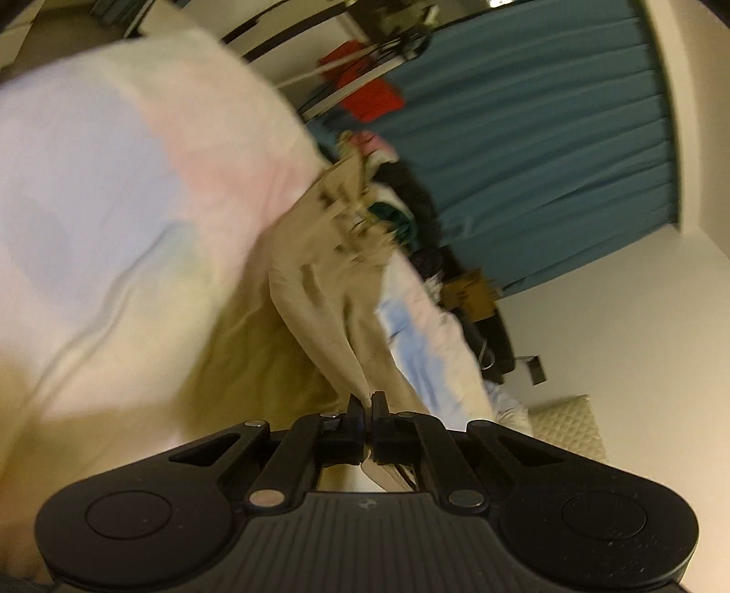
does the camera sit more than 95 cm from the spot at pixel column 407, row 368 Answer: No.
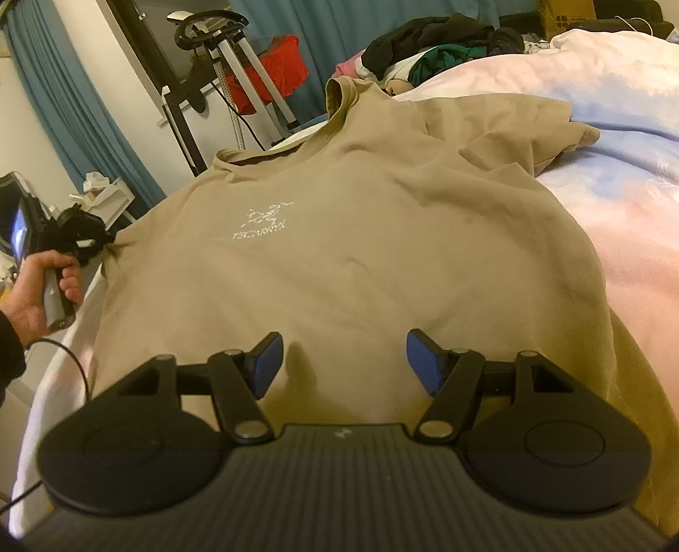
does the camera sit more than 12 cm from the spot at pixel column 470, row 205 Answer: Yes.
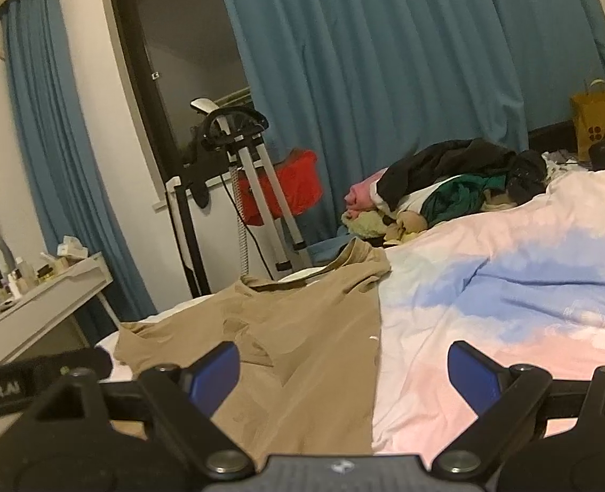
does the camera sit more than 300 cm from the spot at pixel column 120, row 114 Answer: No.
